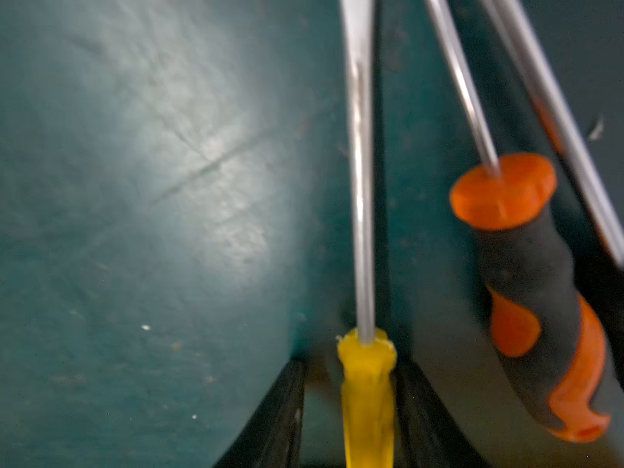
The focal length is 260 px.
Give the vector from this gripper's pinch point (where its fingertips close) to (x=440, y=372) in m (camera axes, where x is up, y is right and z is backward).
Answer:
(-0.002, 0.037, -0.007)

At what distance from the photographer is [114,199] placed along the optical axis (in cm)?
7.8

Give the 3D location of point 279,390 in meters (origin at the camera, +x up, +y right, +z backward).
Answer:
(-0.043, -0.009, -0.078)

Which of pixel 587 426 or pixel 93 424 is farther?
pixel 93 424

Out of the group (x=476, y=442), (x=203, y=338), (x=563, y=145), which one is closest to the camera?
(x=563, y=145)

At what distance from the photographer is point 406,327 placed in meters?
0.092

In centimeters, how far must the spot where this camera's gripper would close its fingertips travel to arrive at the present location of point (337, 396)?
2.1

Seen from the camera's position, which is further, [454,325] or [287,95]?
[454,325]

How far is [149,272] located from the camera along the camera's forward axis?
8.8cm

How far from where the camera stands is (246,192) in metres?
0.075

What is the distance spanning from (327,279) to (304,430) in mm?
78

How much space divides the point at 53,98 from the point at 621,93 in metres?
0.138

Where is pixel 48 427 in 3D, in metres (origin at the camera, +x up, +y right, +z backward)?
(-0.078, -0.113, -0.127)

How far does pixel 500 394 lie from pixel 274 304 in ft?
0.340

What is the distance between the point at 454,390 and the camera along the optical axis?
106 millimetres

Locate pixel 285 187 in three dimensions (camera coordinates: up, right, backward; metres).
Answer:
(0.012, -0.007, -0.074)

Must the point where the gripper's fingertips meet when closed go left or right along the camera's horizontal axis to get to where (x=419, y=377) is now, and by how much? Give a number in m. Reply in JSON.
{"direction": "right", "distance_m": 0.019}

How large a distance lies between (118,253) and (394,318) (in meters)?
0.090

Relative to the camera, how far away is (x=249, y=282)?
0.088 metres

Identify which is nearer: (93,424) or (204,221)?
(204,221)

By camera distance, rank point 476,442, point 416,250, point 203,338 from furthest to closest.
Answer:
1. point 476,442
2. point 203,338
3. point 416,250

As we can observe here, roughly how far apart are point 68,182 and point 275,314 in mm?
67

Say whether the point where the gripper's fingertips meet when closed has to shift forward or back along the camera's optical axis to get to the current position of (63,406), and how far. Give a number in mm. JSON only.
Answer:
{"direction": "forward", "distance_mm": 26}

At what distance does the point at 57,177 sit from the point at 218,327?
6.0cm

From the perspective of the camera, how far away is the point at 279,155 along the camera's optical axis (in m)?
0.070

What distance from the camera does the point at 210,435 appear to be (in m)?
0.125

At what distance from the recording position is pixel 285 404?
2.92 inches
